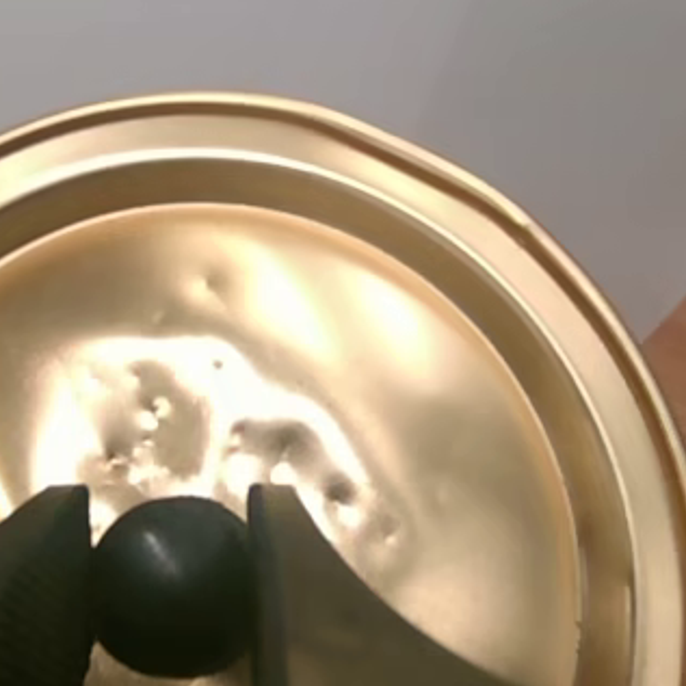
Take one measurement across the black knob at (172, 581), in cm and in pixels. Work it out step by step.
Real span ≈ 2.5 cm
Edges: (172, 498), (172, 676)
Span in pixels = 676 − 498 = 178 px
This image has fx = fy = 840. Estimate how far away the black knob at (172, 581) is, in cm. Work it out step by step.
Distance from the camera = focal length × real span / span in pixels = 840 × 2.5 / 178 = 11.8 cm
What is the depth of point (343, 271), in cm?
15.0
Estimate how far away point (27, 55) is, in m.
0.317
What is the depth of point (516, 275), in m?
0.142
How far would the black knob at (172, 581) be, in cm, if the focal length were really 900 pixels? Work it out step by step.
Distance from the camera = focal length × real span / span in pixels = 900 × 2.5 / 178 = 12.6 cm
